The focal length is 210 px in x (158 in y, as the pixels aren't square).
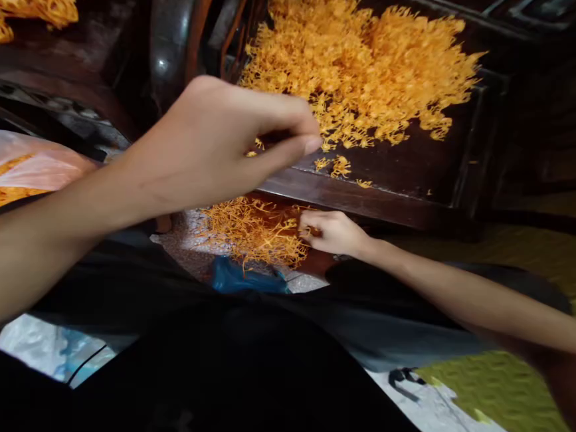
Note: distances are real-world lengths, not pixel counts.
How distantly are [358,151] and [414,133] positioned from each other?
139 millimetres

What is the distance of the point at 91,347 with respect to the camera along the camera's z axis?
0.295m

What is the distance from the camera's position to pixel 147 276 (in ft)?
0.787

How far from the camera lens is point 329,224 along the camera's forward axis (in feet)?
1.117

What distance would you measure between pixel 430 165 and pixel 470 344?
1.355ft

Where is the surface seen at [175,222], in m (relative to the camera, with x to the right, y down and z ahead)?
(-0.364, 0.026, 0.612)

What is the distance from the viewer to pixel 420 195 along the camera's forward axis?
51.1 cm

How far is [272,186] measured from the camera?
0.400m

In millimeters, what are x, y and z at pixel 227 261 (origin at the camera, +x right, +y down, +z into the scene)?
(-181, 183, 596)

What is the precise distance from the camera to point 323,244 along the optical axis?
35.8 cm

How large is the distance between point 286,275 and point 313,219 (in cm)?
46.7

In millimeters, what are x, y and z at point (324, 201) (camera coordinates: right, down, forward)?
(63, -35, 429)

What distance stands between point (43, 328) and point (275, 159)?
0.513 m

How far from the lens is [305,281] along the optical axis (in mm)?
761

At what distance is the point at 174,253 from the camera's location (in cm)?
60.7

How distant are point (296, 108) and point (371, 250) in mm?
296

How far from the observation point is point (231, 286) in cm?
49.9
